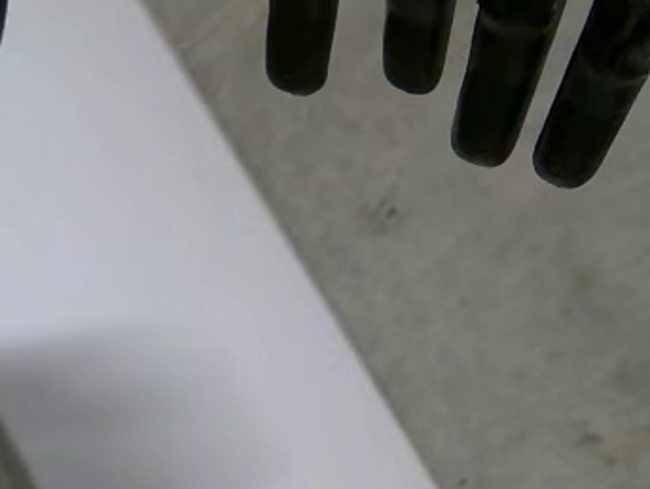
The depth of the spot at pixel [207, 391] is 35.8 cm.
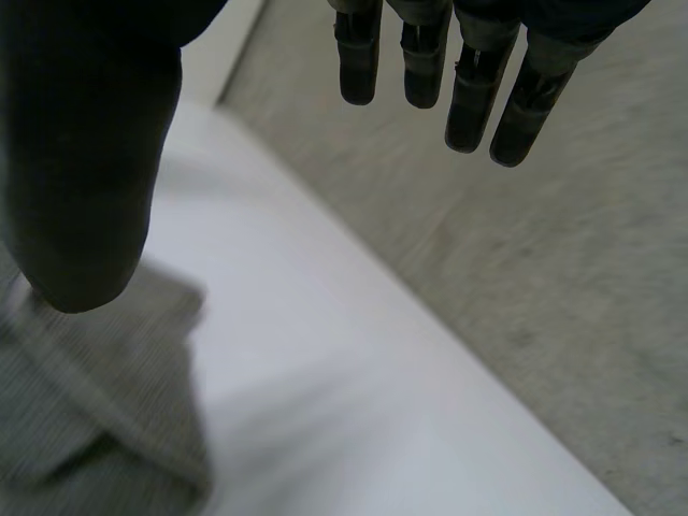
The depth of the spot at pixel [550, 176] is 57.1 cm.
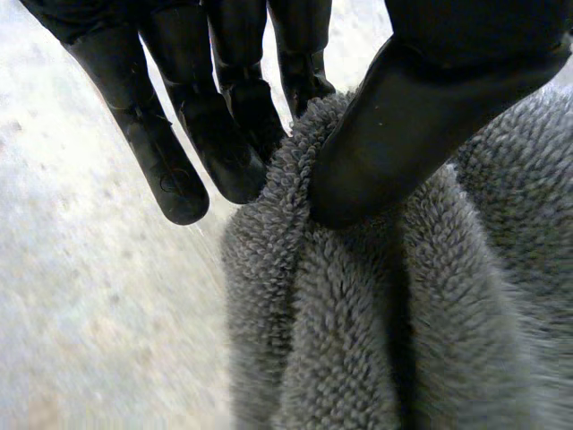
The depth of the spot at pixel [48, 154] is 50.4 cm.
